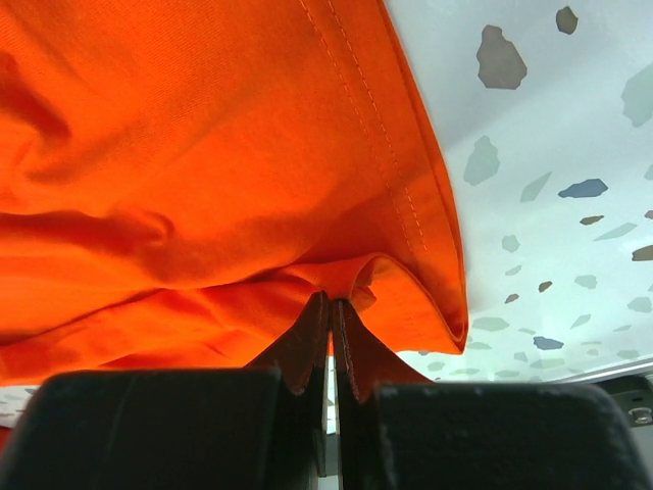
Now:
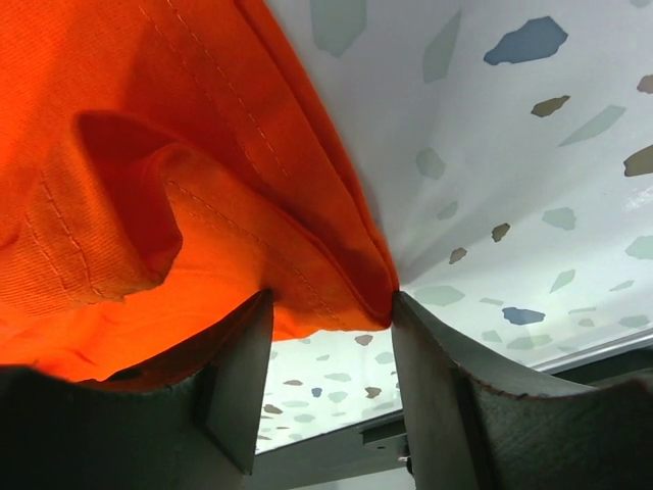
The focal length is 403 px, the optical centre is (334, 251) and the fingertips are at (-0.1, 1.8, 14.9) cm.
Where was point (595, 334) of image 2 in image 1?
[598, 361]
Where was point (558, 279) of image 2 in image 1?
[578, 319]
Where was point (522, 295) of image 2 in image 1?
[550, 328]
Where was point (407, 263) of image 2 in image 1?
[476, 301]
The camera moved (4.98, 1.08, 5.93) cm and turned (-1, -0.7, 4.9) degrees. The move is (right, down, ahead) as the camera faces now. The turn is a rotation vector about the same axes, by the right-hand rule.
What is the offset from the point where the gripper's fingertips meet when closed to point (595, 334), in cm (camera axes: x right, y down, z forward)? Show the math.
In image 1: (598, 361)
Lens distortion: small, but the shift is too small to rely on once the turn is undone
Depth ≈ 18.4 cm
Right of the camera ≈ 12.1 cm
Down from the camera ≈ 3.8 cm
Offset = (right, down, depth) - fingertips = (12.1, 3.8, 18.4) - (-0.1, 1.8, 14.9) = (12.2, 2.0, 3.5) cm
If I closed now, would that point be between the fingertips? no
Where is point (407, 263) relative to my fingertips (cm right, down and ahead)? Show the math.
In image 1: (476, 301)
Lens distortion: small
Without the rotation = (476, 301) rotated by (1, 0.7, -4.9) degrees = (485, 282)
Shift in x = 485 - 407 = 78 px
Pixels from centre = 485 - 334 = 151 px
Depth = (focal length · move right - pixels from centre · move ahead) / shift = (403 · 4.98 - 151 · 5.93) / 78 = (2006.94 - 895.43) / 78 = 1111.51 / 78 = 14.3 cm
Right of the camera = (x - centre x) · depth / focal length = (407 - 334) · 14.3 / 403 = 2.6 cm
Down from the camera = (y - centre y) · depth / focal length = (263 - 251) · 14.3 / 403 = 0.4 cm
Offset = (right, down, depth) - fingertips = (2.6, 0.4, 14.3) - (-0.1, 1.8, 14.9) = (2.7, -1.4, -0.6) cm
If I closed now, would that point be between the fingertips? maybe
